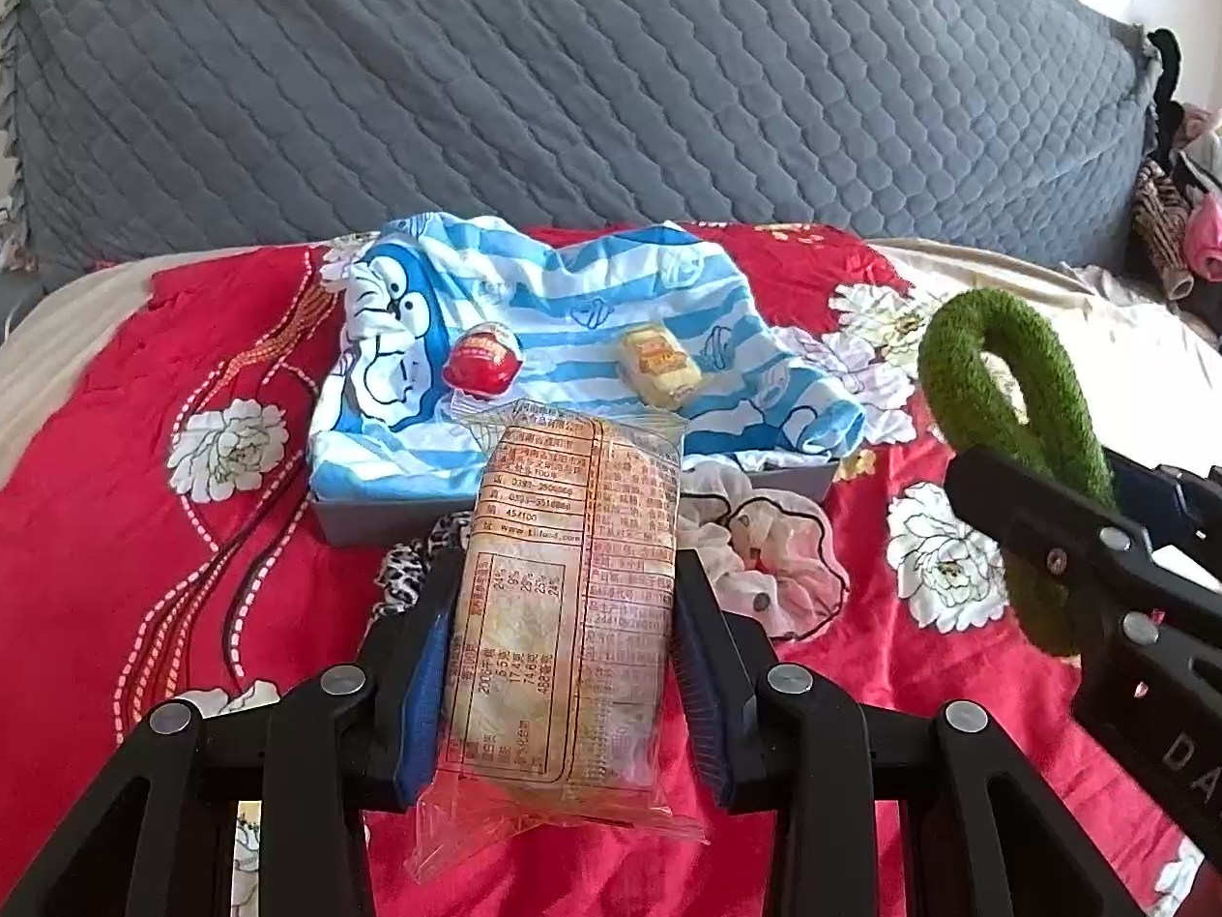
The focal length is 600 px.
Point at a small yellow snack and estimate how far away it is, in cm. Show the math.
Location: (659, 369)
Opposite edges: (631, 387), (682, 346)
Apparent size = √((682 - 631)² + (387 - 346)²) = 65 px
Actual size ≈ 4.7 cm
Distance = focal length × actual size / apparent size = 600 × 4.7 / 65 = 43.4 cm
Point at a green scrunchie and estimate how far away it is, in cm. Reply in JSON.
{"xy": [1057, 443], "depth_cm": 10.7}
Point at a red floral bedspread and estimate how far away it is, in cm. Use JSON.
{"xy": [149, 552], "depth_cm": 27.5}
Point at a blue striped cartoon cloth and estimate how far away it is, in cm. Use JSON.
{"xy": [434, 278], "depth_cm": 43.6}
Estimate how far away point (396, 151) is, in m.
0.618
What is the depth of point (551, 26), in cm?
57.8
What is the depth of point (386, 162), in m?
0.621
